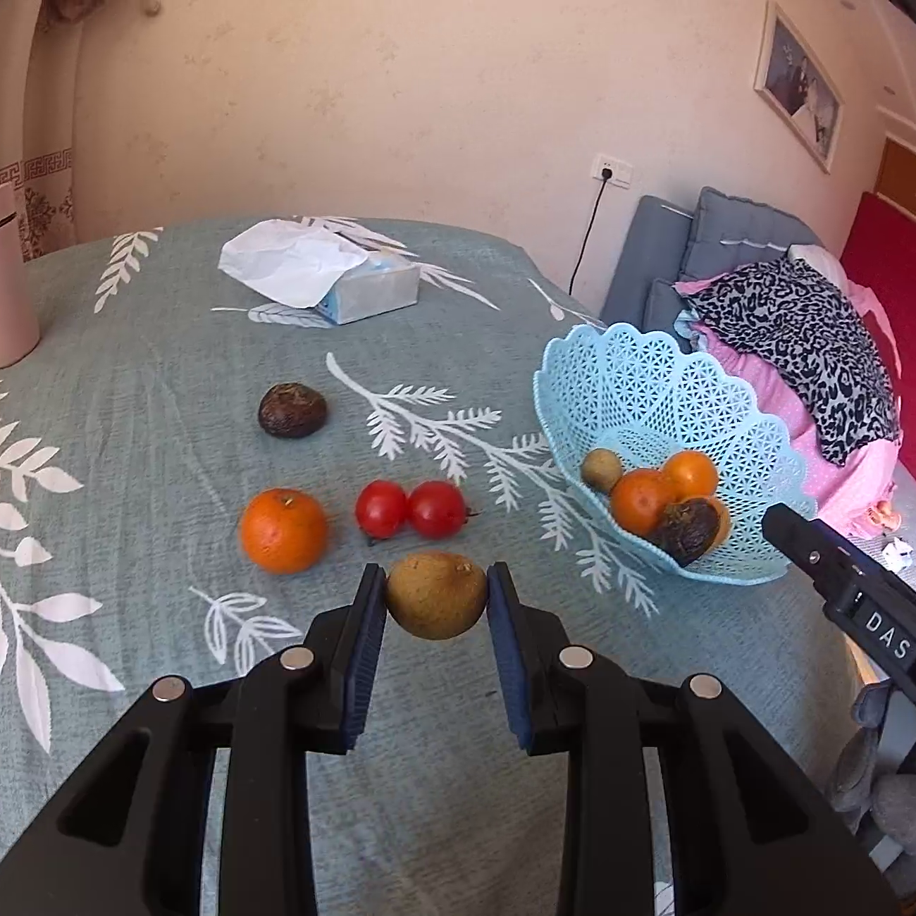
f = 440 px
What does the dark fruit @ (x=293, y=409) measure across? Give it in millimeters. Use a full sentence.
The span of the dark fruit @ (x=293, y=409) from edge to edge is 41 mm.
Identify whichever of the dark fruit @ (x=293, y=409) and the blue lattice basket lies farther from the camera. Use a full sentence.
Comparing the blue lattice basket and the dark fruit @ (x=293, y=409), the more distant object is the blue lattice basket.
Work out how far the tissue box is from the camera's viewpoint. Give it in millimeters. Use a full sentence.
The tissue box is at a depth of 343 mm.
